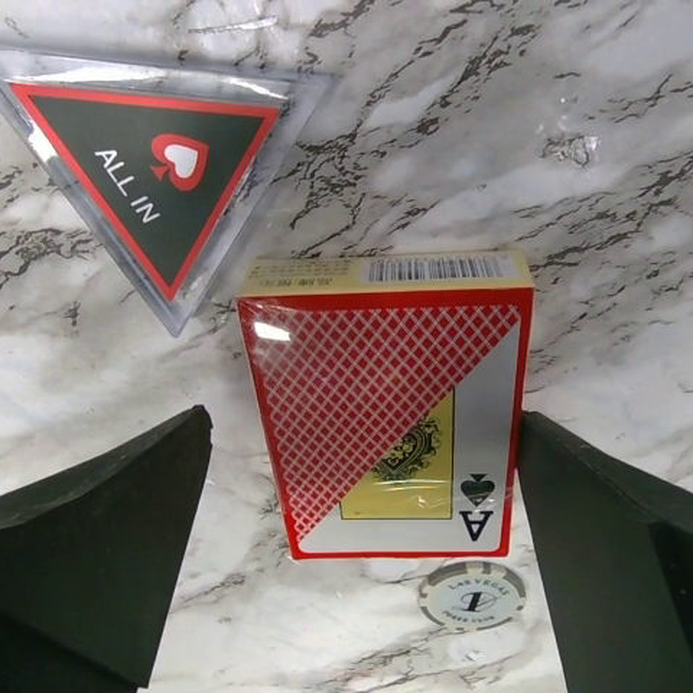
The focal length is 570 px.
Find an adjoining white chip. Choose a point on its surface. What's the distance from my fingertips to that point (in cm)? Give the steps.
Where the fingertips would meet: at (362, 424), depth ≈ 14.9 cm
Adjoining white chip: at (472, 592), depth ≈ 21.0 cm
Forward = object depth - fingertip depth = 21.0 - 14.9 = 6.1 cm
Right of the fingertips ≈ 3.9 cm
Down from the fingertips ≈ 7.1 cm
Straight-line distance = √(forward² + right² + down²) = √(6.1² + 3.9² + 7.1²) = 10.1 cm
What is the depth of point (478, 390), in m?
0.13
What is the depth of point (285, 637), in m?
0.23
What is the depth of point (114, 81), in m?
0.12
